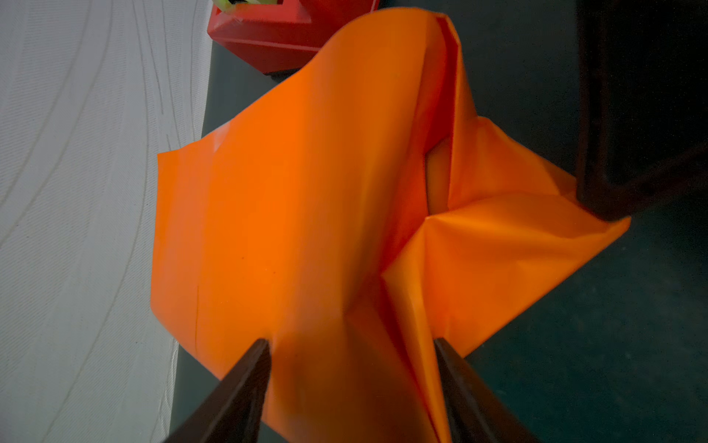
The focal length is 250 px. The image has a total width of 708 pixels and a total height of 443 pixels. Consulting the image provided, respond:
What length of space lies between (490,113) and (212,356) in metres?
0.18

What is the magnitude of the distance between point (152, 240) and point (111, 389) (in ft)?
0.57

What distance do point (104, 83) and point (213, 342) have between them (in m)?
0.39

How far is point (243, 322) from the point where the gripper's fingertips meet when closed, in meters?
0.05

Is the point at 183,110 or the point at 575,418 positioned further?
the point at 183,110

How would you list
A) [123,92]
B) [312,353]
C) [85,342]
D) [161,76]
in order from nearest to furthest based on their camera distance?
[312,353], [85,342], [123,92], [161,76]

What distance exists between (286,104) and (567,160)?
12.1 centimetres

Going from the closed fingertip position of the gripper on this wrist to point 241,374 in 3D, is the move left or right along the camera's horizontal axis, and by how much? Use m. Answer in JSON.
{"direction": "left", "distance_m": 0.033}

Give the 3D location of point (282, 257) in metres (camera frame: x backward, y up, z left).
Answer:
(-0.097, -0.015, 0.027)

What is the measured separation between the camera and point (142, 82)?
1.159ft

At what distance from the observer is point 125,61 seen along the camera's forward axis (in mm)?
339

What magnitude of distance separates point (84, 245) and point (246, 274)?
32.8 centimetres

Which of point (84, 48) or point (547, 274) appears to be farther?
point (84, 48)

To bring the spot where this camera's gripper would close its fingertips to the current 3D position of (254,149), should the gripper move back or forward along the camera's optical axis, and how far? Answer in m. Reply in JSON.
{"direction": "forward", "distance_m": 0.020}

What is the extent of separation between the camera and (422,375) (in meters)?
0.08

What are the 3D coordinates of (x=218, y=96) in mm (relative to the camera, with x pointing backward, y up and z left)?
(-372, 167, 200)

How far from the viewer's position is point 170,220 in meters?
0.17

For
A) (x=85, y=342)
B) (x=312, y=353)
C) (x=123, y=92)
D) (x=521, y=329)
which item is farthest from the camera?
(x=123, y=92)

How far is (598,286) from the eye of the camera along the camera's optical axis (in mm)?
94

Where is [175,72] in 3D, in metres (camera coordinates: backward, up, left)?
(-0.387, 0.210, 0.275)

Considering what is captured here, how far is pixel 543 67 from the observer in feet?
0.38

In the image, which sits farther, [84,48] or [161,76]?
[161,76]

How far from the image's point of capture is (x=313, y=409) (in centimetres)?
8.3

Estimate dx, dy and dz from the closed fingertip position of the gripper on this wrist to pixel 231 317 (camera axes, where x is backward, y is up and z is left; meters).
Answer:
(-0.018, 0.007, 0.055)

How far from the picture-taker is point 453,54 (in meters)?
0.08

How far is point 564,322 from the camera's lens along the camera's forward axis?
98 millimetres

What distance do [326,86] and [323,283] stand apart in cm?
6.5
